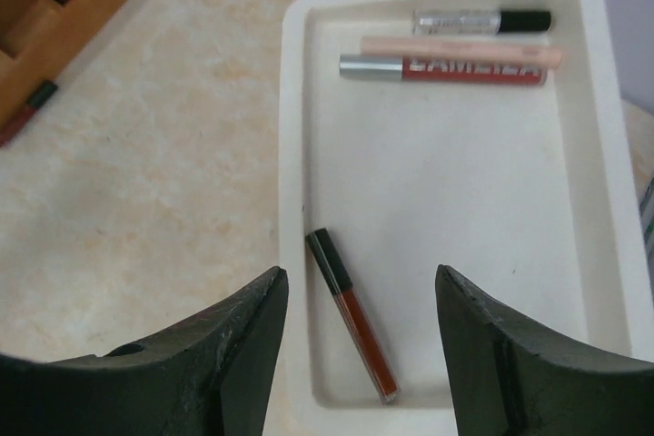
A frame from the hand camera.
Question: Relative to the black cap seen at <528, 20>, does the gripper go toward or away from it when sliding slightly left in the camera's view?
Answer: Away from.

Question: Does moving the dark red lip gloss tube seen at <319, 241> a short way to the left in the image take it farther from the black cap seen at <528, 20>?
Answer: Yes.

Question: If you pan a magnifier downward starting at the photo's top edge, which of the black cap seen at <528, 20> or the dark red lip gloss tube does it pass over first?
Answer: The black cap.

